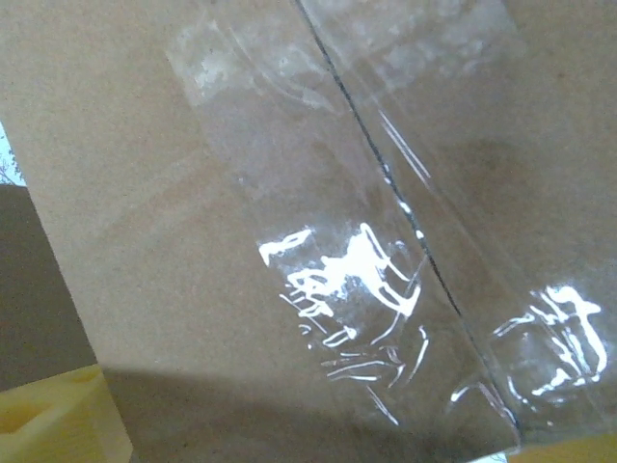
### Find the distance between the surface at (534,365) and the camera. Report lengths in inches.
2.5 inches.

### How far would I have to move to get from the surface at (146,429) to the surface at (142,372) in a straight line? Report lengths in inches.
0.5 inches.

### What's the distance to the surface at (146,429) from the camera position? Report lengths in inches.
3.1 inches.

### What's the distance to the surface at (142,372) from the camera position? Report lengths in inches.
3.1 inches.

